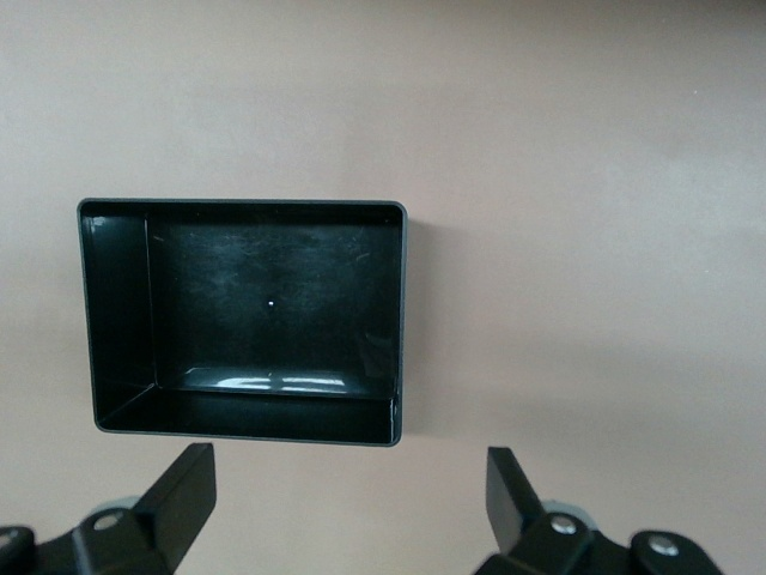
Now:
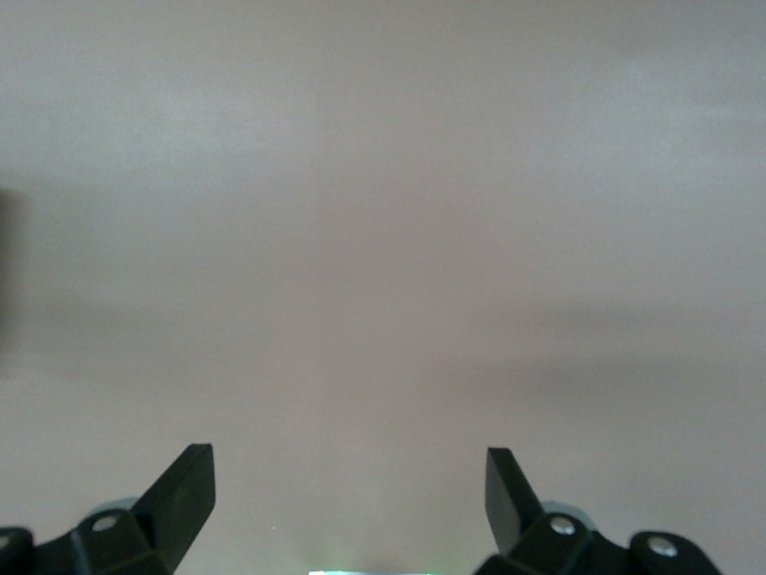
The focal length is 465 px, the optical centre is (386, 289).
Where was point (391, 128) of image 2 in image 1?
[415, 198]
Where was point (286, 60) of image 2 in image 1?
[319, 115]
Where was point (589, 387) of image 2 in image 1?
[583, 495]
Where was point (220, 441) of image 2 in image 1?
hidden
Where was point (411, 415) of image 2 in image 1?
[391, 493]
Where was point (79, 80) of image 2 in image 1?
[111, 106]
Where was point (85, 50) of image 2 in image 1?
[122, 78]
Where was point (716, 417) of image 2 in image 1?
[718, 551]
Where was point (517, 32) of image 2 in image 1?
[558, 121]
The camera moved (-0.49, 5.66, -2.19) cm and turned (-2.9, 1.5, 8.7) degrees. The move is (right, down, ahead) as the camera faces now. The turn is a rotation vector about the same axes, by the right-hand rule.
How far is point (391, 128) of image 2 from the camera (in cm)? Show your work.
Match in image 1: (415, 198)
Lens distortion: small
Corrected for the turn = (415, 198) rotated by (2.9, -1.5, -8.7) degrees = (387, 171)
Shift in y = 171 - 128 = 43 px
Pixels from centre = 171 - 289 = -118 px
Depth = (focal length * move down - pixels from centre * move ahead) / shift = (465 * 5.66 - (-118) * (-2.19)) / 43 = (2631.9 - 258.42) / 43 = 2373.48 / 43 = 55.2 cm
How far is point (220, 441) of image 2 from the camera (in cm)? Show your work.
Match in image 1: hidden, so can't triangulate
Depth ~ 61.6 cm
